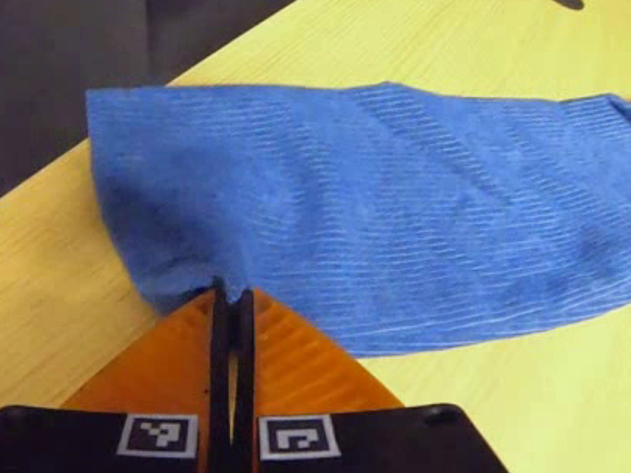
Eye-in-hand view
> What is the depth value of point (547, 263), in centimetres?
20.8 cm
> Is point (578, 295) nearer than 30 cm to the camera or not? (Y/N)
Y
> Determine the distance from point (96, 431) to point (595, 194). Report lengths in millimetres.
249 mm
